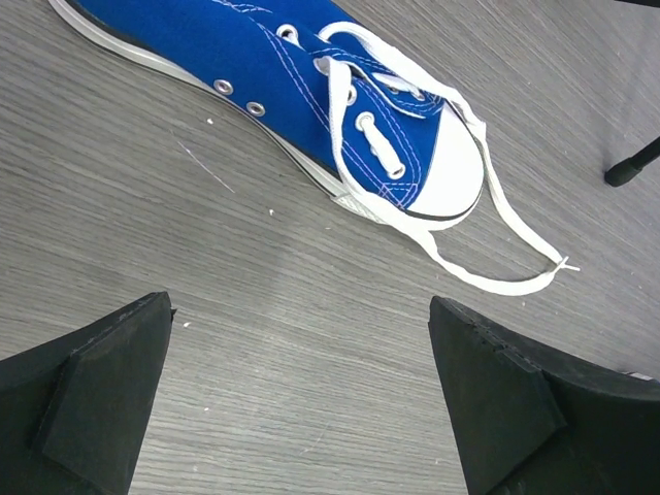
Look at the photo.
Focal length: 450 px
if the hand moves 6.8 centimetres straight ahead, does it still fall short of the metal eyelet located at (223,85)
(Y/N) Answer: Y.
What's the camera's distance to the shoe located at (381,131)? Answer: Estimated at 21.3 centimetres.
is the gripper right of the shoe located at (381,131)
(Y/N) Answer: N.
